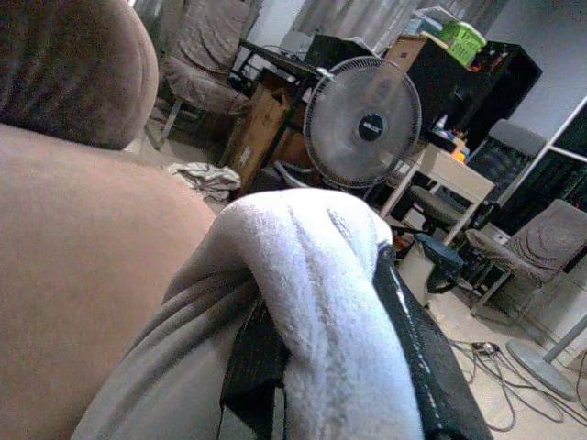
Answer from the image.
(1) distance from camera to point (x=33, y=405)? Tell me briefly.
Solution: About 0.232 meters from the camera.
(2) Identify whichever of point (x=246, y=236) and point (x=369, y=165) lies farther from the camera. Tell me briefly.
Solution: Point (x=369, y=165), I'd say.
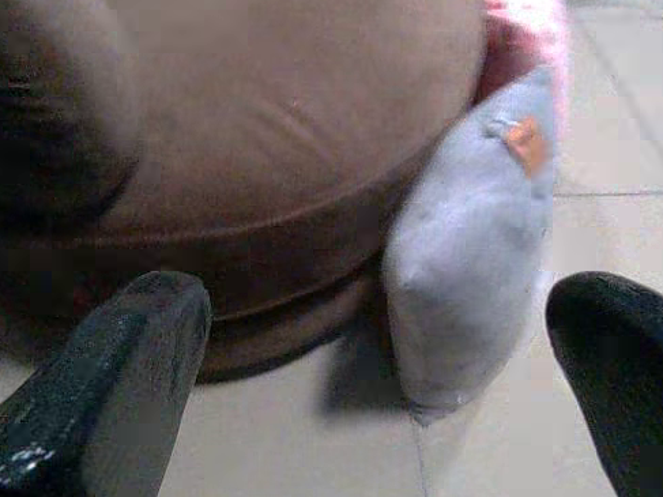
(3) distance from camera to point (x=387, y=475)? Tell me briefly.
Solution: About 0.697 meters from the camera.
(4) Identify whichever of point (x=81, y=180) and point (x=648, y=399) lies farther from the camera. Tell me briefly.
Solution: Point (x=81, y=180), I'd say.
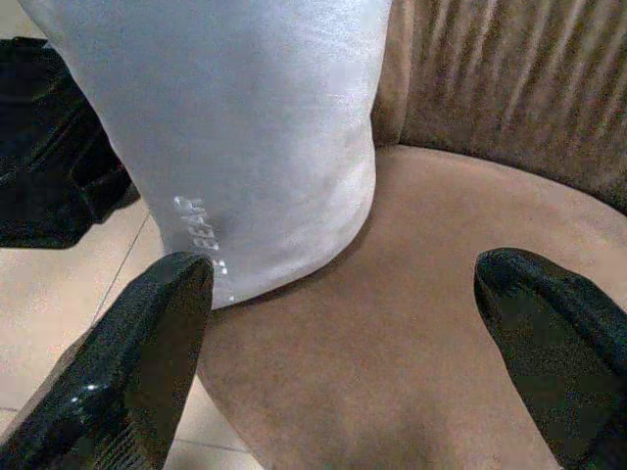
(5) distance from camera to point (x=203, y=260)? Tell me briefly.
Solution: About 0.096 meters from the camera.
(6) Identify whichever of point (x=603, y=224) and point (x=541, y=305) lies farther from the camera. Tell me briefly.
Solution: Point (x=603, y=224), I'd say.
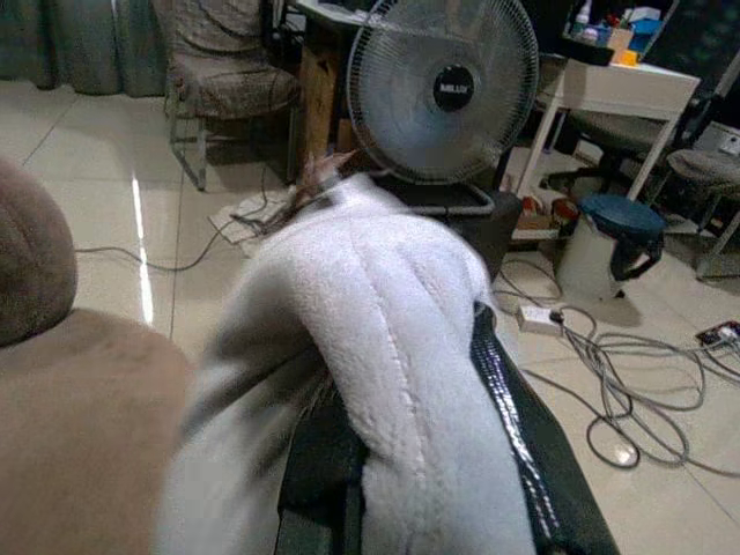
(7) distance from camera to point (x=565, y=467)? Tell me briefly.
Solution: About 0.062 meters from the camera.
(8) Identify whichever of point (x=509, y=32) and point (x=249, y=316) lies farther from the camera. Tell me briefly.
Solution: Point (x=509, y=32), I'd say.
